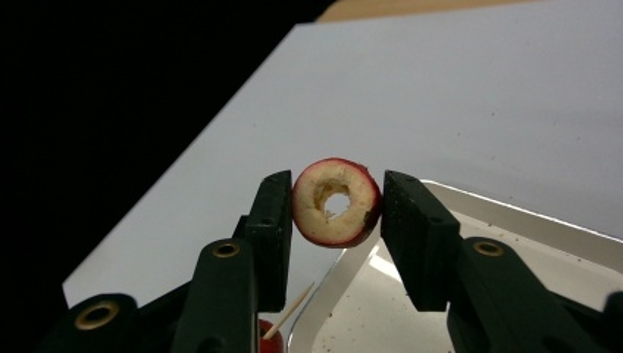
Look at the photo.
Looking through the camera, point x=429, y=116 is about 269 millimeters away.
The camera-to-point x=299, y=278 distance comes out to 240 millimeters.
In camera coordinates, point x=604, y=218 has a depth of 167 millimeters.
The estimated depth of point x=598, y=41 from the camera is 230 millimeters.
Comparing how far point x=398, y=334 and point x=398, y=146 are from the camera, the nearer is point x=398, y=334.
